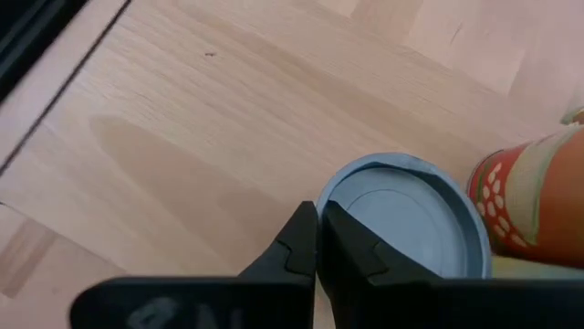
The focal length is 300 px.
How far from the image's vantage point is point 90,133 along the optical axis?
0.169m

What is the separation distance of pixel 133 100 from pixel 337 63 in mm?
125

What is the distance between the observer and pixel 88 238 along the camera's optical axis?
0.158 meters

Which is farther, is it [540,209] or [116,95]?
[116,95]

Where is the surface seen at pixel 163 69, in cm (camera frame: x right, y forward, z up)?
(-7.6, 17.8, 5.6)

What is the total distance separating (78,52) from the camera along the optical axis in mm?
179

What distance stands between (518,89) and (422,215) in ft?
0.643

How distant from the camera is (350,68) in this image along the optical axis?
18.5cm

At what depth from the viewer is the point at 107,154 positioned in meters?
0.167

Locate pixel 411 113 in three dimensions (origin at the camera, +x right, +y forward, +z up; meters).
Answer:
(0.075, 0.181, 0.030)

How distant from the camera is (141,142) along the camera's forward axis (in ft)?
0.556

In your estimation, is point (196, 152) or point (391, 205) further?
point (196, 152)

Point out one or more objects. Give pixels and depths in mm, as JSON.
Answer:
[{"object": "short orange-labelled can", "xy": [538, 201], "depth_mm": 126}]

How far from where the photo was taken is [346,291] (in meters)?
0.072

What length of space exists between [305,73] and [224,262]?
12.0 cm

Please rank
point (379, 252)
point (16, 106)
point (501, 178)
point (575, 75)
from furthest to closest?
point (575, 75)
point (16, 106)
point (501, 178)
point (379, 252)

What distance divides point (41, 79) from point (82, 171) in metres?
0.064

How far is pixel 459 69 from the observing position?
0.780ft
